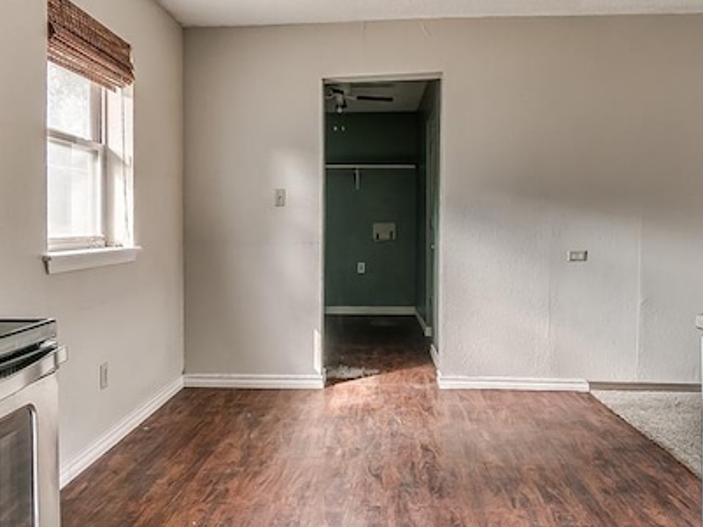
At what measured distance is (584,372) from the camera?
3.50m

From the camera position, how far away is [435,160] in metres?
4.51

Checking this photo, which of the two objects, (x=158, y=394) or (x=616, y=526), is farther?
(x=158, y=394)

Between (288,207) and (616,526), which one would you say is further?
(288,207)

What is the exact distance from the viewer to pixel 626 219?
11.2 ft

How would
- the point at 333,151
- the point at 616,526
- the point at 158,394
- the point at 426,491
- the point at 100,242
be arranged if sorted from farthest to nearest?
the point at 333,151 → the point at 158,394 → the point at 100,242 → the point at 426,491 → the point at 616,526

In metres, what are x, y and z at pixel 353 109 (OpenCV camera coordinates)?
(0.05, -1.86, 6.47)

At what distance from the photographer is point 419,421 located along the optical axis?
3.08 meters

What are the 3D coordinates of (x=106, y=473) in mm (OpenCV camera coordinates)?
(-1053, 915, 2570)

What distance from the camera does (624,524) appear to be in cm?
192

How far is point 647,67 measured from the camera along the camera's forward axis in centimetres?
334

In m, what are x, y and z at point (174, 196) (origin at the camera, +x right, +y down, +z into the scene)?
(-1.14, -0.45, 3.71)

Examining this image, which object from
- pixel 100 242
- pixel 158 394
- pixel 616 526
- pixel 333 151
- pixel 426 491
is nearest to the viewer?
pixel 616 526

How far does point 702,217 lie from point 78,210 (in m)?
3.67

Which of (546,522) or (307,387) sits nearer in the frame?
(546,522)

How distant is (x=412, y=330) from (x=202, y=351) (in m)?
2.55

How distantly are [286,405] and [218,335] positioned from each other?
2.53 feet

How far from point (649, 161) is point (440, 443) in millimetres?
2297

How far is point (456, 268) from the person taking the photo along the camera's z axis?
3631 millimetres

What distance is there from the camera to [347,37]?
11.9 feet

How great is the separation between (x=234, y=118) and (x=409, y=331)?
2.96m

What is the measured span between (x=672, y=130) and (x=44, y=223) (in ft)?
11.7

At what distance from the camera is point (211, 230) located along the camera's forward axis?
3847 mm
